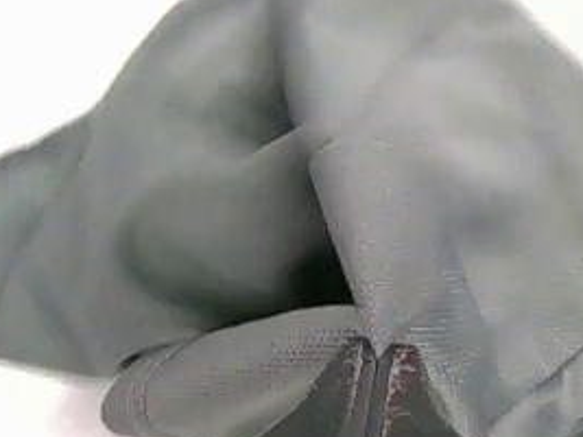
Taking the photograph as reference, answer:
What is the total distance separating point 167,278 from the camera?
26.6cm

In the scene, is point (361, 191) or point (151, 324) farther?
point (151, 324)

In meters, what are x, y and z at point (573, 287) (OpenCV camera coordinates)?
(0.079, 0.019, 0.234)

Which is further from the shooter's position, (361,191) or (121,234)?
(121,234)

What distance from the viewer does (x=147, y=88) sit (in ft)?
0.917

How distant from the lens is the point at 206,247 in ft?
0.856

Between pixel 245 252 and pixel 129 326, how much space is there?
43 mm

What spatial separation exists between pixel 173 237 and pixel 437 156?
0.082m

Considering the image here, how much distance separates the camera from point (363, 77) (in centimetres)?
26.3

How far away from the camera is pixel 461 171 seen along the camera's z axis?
0.794ft

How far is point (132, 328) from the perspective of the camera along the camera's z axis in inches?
10.59

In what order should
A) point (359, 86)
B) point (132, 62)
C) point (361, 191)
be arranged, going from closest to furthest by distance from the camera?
point (361, 191)
point (359, 86)
point (132, 62)

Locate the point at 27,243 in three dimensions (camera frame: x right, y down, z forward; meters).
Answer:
(-0.080, 0.008, 0.277)

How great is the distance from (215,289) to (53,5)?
0.340ft

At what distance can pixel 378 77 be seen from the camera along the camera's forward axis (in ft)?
0.867

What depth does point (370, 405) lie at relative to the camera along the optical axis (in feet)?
0.361

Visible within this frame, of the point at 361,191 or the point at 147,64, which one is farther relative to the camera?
the point at 147,64

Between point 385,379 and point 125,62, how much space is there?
197 mm

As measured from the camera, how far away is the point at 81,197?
27.2cm

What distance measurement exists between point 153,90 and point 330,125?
0.063m

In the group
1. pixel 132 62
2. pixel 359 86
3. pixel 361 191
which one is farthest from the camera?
pixel 132 62

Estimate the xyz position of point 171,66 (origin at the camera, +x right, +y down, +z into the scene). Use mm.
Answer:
(-37, -48, 281)

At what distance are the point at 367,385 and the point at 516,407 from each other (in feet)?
0.390
